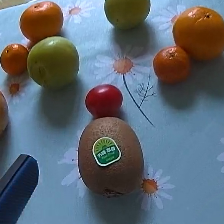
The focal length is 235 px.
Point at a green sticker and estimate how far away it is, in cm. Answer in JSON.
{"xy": [110, 155], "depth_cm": 15.8}
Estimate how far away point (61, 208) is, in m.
0.170
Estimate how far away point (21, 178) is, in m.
0.093
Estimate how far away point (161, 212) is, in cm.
16.3
